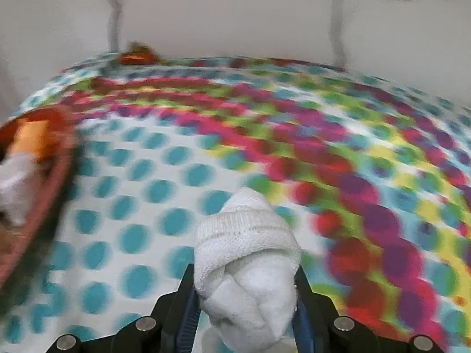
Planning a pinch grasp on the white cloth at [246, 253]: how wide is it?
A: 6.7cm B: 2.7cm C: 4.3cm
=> C: 4.3cm
